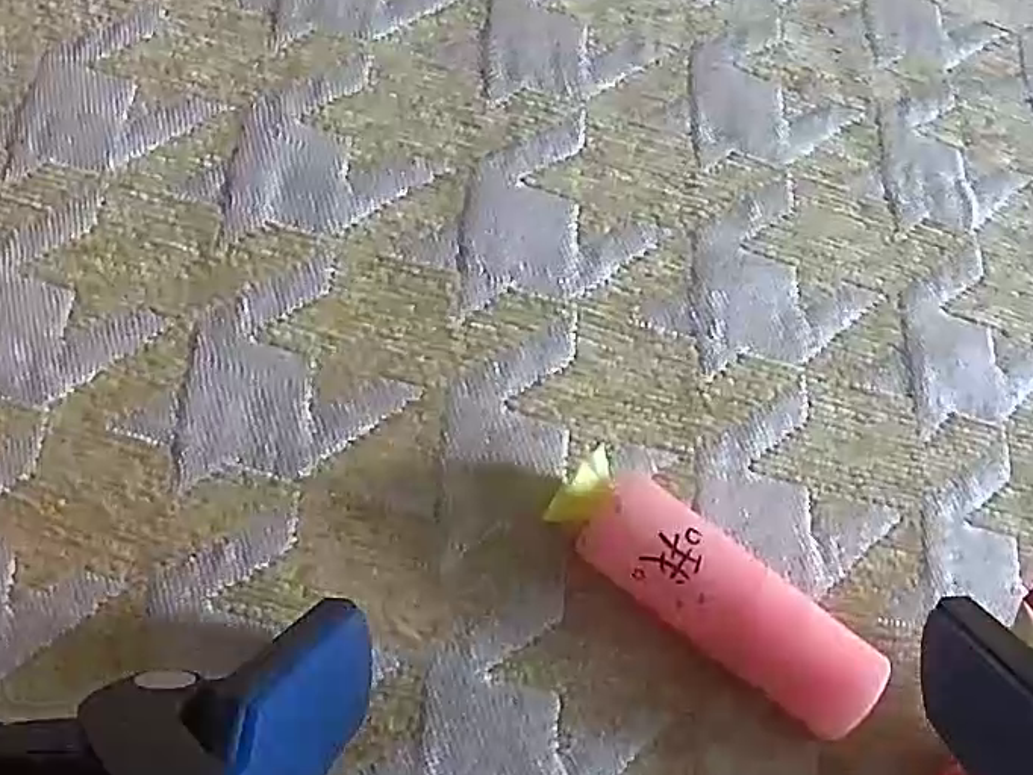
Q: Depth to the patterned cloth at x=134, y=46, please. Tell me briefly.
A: 0.199 m, roughly.
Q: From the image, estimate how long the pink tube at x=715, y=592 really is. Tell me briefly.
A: I make the pink tube at x=715, y=592 about 0.053 m.
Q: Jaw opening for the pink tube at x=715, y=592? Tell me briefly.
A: About 0.017 m, judging by the image.
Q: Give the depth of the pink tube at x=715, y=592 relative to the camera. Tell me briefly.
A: The pink tube at x=715, y=592 sits about 0.170 m away.
